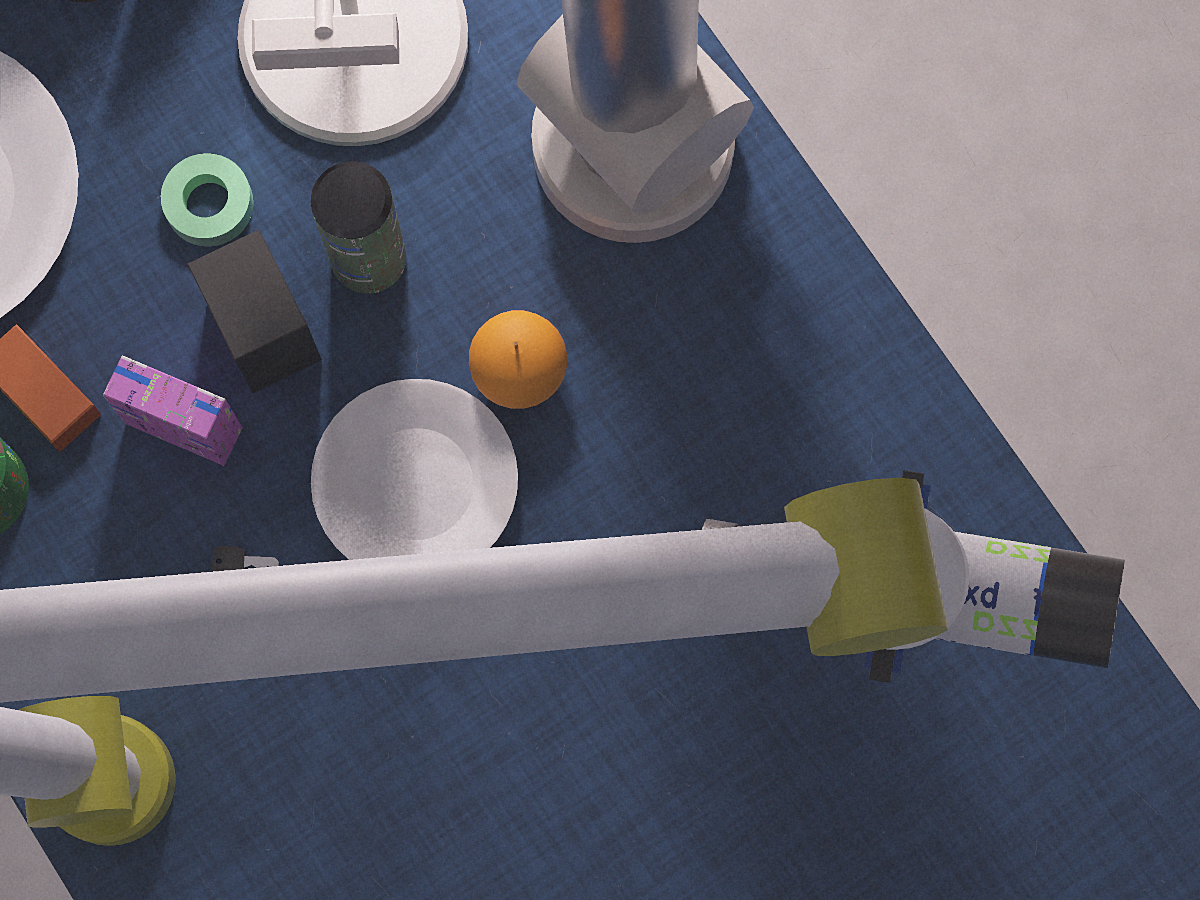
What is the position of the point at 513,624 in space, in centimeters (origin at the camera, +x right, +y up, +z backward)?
(-3.9, -7.8, -111.9)

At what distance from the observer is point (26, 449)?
1.73 metres

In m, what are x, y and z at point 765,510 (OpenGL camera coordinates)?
(0.114, -0.042, -1.721)

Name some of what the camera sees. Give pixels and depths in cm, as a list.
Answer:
- key [238, 559]: 171.0 cm
- block [42, 390]: 171.0 cm

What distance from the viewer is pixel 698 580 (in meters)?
1.13

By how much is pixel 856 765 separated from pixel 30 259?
26.25 inches

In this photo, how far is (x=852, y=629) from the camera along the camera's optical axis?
3.738 feet

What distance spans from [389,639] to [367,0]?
792mm

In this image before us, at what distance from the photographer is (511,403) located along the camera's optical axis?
5.575ft

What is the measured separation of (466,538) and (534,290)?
0.607ft

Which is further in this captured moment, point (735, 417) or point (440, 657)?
point (735, 417)

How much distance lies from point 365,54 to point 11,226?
1.129 feet

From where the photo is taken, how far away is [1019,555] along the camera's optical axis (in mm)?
1359

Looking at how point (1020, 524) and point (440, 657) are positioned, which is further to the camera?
point (1020, 524)

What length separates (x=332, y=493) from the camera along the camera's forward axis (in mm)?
1710

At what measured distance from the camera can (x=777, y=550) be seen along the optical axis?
3.754ft

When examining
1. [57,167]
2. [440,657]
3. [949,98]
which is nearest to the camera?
[440,657]

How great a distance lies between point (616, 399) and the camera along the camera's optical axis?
1739mm
